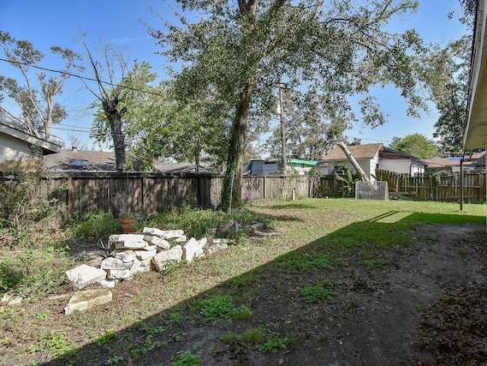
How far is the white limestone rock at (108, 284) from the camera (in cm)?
388.3
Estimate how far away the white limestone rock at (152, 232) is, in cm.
519.5
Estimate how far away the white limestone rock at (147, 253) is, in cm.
452.7
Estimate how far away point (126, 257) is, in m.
4.348
